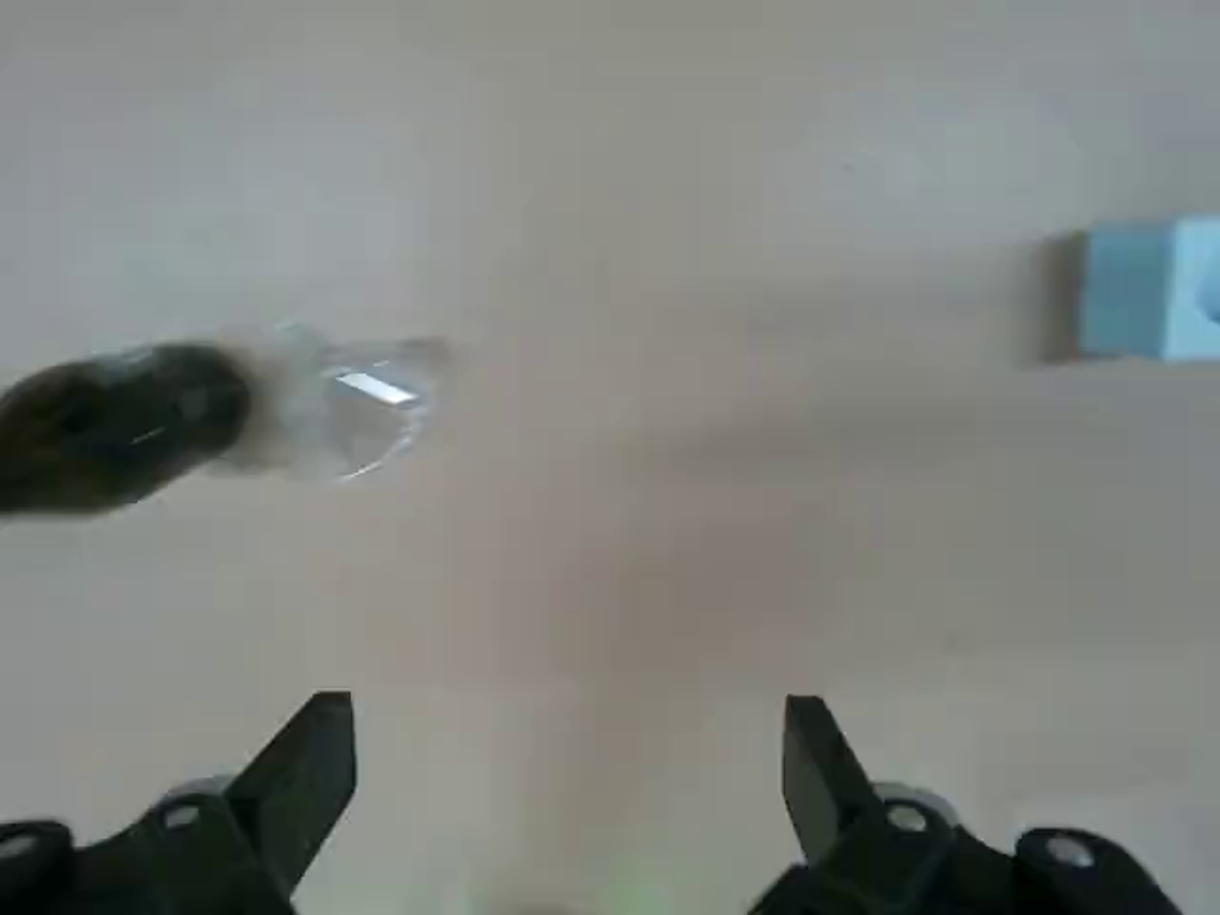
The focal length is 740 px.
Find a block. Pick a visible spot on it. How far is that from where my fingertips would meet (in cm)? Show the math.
Where the fingertips would meet: pixel (574, 708), depth: about 15.6 cm
Block: pixel (1150, 296), depth: about 50.4 cm
Ahead = object depth - fingertip depth = 50.4 - 15.6 = 34.8 cm
Right of the fingertips: about 37.7 cm
Down from the fingertips: about -16.9 cm
Straight-line distance = sqrt(ahead^2 + right^2 + down^2) = sqrt(34.8^2 + 37.7^2 + (-16.9)^2) = 54.0 cm
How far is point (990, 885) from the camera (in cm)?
9.1
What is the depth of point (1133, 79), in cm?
52.7
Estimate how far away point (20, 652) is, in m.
0.57
